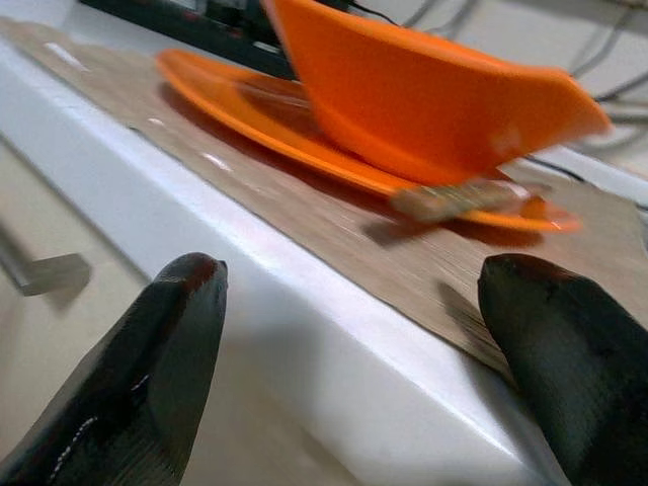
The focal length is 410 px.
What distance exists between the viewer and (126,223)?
0.144m

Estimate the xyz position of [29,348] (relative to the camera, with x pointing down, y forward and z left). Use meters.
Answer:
(0.074, 0.275, 0.200)

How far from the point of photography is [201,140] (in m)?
0.167

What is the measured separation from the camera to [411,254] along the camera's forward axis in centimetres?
13.6

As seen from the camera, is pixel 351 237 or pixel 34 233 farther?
pixel 34 233

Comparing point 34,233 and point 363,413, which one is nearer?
point 363,413

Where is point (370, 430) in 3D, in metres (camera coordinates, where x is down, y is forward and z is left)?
(0.046, 0.097, -0.010)

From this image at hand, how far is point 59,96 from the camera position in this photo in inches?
6.58

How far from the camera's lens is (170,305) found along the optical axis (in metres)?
0.069

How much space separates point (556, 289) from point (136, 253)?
129mm

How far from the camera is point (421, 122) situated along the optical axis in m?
0.171

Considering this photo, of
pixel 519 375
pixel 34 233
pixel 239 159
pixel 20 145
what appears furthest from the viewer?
pixel 34 233

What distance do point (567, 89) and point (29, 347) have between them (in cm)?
33.7

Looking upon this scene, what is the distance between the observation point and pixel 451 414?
86 mm

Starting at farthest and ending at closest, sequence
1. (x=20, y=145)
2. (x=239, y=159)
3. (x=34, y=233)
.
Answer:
(x=34, y=233) → (x=20, y=145) → (x=239, y=159)

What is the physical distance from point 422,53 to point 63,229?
18.0 cm

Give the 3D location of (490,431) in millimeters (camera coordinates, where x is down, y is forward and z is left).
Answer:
(39, 83, -33)

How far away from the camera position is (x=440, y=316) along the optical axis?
0.359ft

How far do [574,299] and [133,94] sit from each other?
0.195 m

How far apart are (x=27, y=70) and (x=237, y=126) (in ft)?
0.342

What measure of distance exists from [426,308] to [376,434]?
0.114ft

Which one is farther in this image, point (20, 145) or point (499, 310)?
point (20, 145)

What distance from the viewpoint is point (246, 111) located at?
0.742 feet
